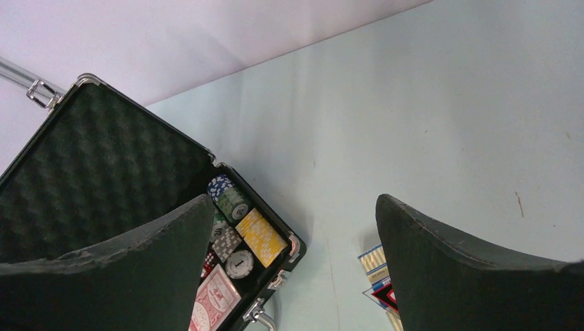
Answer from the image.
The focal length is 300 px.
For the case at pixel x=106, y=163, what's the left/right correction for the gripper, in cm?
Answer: left by 25.8 cm
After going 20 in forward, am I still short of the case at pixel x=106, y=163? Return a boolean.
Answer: false
